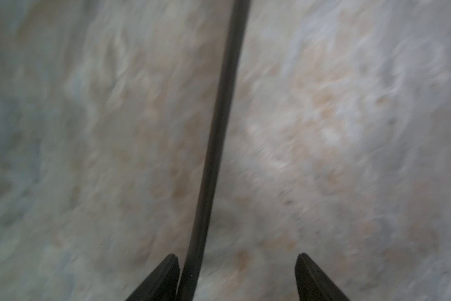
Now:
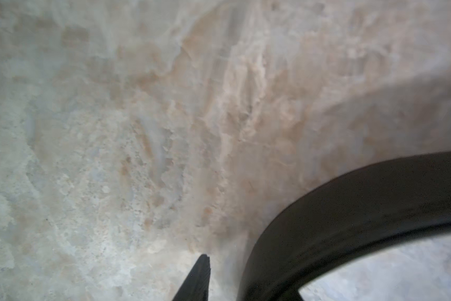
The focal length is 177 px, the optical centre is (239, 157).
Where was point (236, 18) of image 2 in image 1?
[83, 25]
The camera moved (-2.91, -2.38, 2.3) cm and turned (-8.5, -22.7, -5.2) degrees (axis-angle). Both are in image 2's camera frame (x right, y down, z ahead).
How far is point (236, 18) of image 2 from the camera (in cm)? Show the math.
In image 1: (83, 25)
Lens distortion: small, but non-square pixels can throw off triangulation
Depth by eye ≈ 6.8 cm
